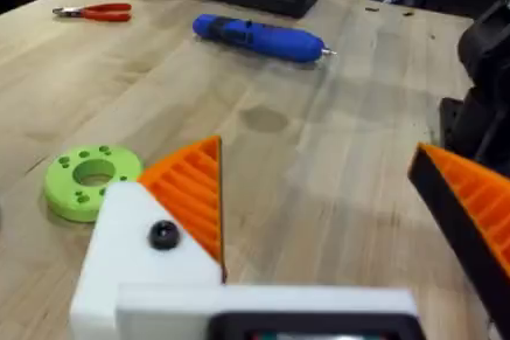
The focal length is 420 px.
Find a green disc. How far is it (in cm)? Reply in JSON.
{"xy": [92, 166], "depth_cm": 40.3}
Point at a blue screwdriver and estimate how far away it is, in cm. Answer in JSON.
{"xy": [294, 44], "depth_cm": 61.4}
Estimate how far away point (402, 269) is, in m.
0.345
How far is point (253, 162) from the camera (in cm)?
44.2
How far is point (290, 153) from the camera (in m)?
0.458
